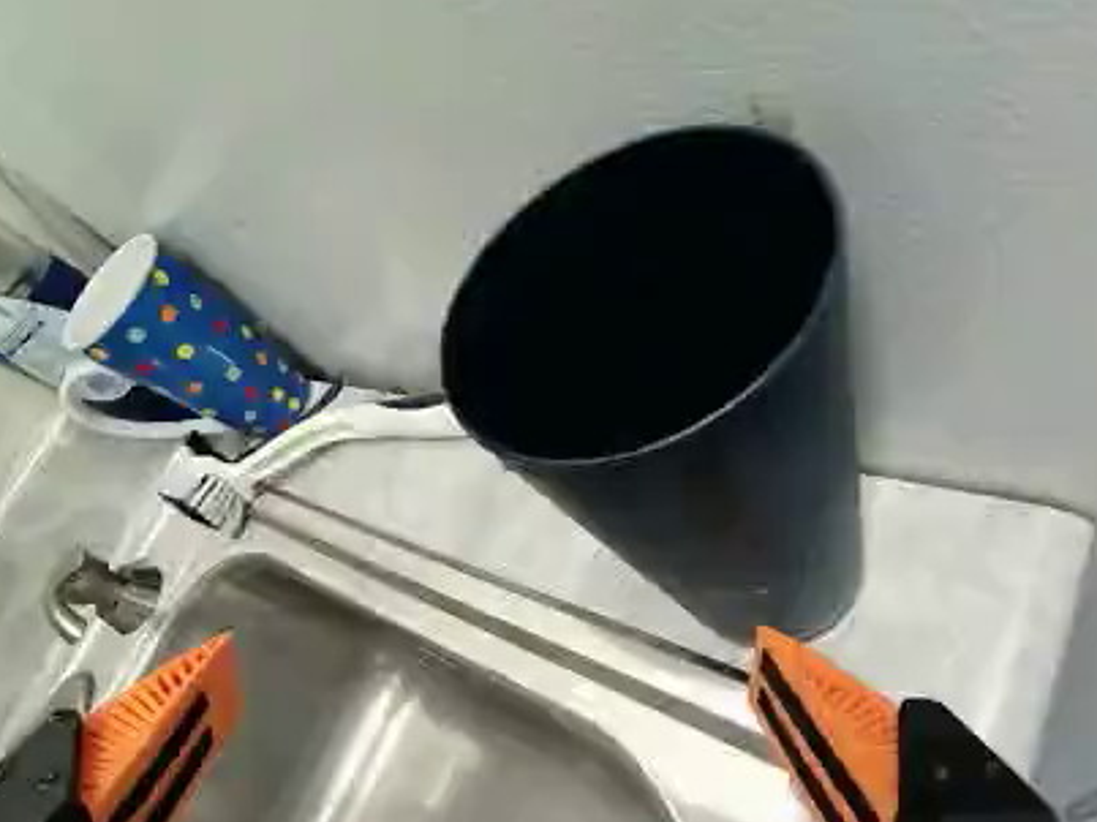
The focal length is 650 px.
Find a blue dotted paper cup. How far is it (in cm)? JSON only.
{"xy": [145, 317], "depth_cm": 38.2}
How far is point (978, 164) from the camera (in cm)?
12.9
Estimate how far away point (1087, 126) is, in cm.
11.4
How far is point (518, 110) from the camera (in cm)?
17.5
